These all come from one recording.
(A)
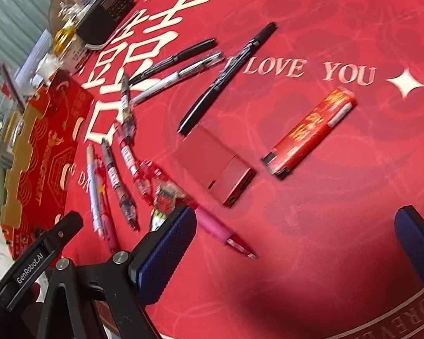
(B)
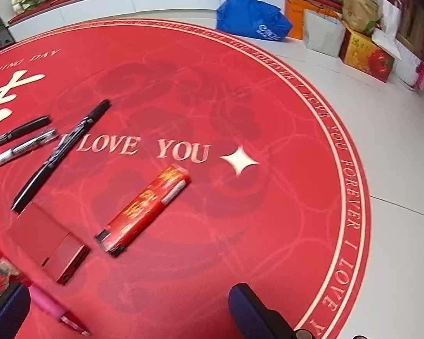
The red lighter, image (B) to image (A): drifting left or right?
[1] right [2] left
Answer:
1
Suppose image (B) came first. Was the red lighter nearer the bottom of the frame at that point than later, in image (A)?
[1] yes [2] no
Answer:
1
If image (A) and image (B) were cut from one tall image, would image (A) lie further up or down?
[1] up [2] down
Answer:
2
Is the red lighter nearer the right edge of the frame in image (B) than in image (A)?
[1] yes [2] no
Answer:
2
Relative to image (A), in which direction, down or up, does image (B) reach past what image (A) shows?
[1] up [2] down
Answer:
1
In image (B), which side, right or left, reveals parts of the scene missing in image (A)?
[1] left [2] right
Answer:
2
